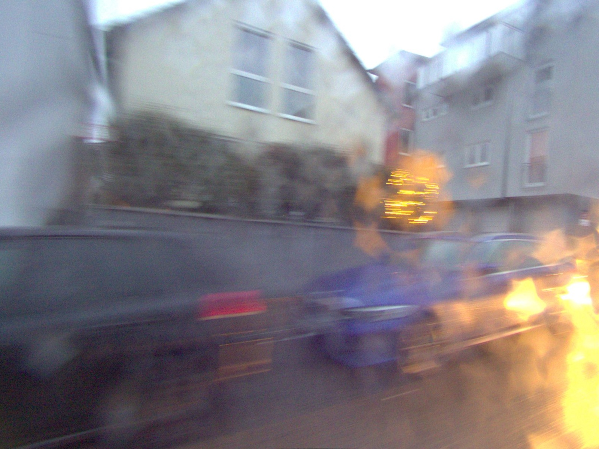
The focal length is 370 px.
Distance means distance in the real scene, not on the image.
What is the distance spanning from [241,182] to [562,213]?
1555 centimetres

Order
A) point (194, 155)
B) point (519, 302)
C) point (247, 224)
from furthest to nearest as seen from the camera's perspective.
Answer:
point (247, 224)
point (194, 155)
point (519, 302)

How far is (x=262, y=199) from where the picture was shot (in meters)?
6.58

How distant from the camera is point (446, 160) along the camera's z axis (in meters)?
20.7

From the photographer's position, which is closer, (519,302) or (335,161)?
(519,302)

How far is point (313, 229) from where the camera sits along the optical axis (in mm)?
7108

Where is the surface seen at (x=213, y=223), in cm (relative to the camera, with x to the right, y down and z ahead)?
(-140, -2, 612)

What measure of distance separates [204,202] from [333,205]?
2.49 metres

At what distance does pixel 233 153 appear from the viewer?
627cm

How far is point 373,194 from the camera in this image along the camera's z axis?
7756mm

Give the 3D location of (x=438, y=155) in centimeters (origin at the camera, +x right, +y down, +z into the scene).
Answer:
(834, -397, 2169)

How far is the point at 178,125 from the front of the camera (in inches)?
235

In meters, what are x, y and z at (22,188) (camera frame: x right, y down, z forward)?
(-3.91, -0.49, 5.45)

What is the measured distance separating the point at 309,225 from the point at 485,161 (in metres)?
14.8

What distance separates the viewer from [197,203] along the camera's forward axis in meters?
6.16

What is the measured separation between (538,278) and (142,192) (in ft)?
19.2

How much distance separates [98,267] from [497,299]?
4.13 m

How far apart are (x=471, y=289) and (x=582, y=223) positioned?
14.7 m

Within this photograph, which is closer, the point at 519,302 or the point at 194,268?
the point at 194,268

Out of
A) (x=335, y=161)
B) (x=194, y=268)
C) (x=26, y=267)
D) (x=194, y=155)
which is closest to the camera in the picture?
(x=26, y=267)

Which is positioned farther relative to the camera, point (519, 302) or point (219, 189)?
point (219, 189)

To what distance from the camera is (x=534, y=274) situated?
15.7 feet

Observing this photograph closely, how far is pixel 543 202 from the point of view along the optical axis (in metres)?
16.5
